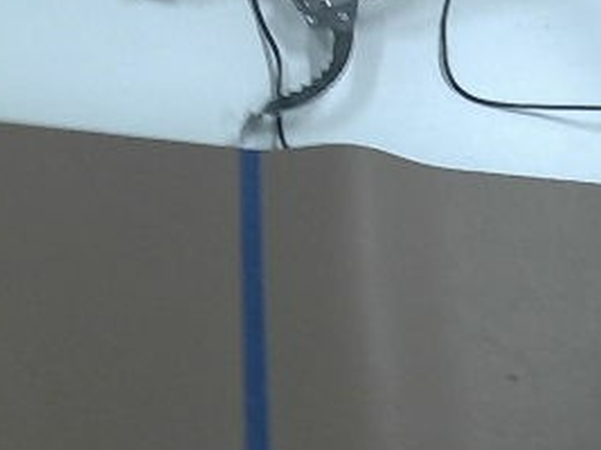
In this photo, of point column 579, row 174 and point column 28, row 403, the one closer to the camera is point column 28, row 403.
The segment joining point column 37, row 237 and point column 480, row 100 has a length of thirty-five centimetres.
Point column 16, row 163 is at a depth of forty-nine centimetres.
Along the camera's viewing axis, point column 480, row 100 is seventy-one centimetres out.
